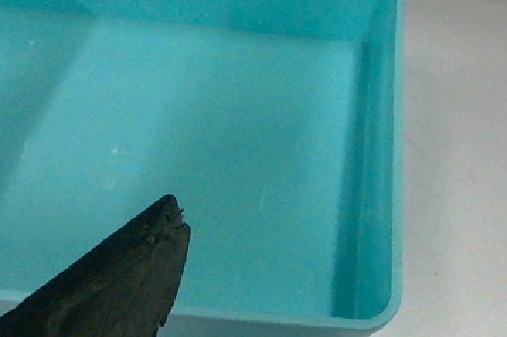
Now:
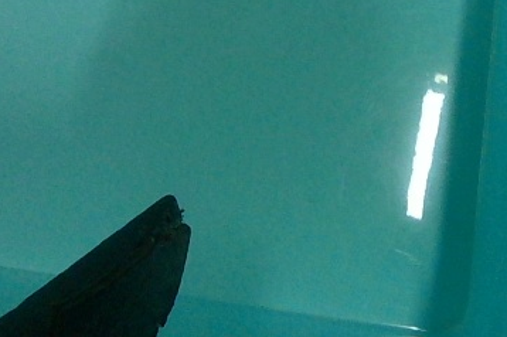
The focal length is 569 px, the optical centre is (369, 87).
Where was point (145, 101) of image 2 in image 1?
hidden
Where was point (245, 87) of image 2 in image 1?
[207, 212]
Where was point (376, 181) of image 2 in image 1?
[295, 265]
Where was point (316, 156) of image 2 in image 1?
[254, 252]
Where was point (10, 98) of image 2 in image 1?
[49, 231]
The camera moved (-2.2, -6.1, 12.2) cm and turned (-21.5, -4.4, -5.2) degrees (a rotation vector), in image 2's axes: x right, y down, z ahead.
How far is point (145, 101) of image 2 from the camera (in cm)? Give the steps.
Match in image 1: hidden, so can't triangulate
Depth by eye ≈ 20.9 cm
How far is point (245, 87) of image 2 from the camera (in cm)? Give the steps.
Match in image 1: (207, 212)
Lens distortion: small
Without the rotation = (207, 212) rotated by (21.5, 4.4, 5.2) degrees = (254, -17)
Shift in y = -17 - 87 = -104 px
Pixels from centre = -17 - 87 = -104 px
Depth = (focal length * move down - pixels from centre * move ahead) / shift = (569 * (-6.1) - (-104) * 12.2) / (-104) = (-3470.9 - (-1268.8)) / (-104) = -2202.1 / (-104) = 21.2 cm
